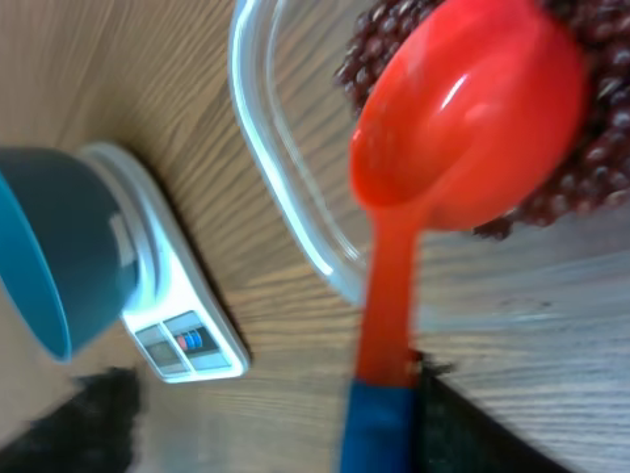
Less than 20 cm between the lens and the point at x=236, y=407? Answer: No
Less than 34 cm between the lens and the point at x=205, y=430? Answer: No
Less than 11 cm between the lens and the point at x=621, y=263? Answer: No
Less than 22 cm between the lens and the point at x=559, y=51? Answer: Yes
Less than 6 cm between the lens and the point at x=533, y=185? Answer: No
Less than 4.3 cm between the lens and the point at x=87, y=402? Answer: No
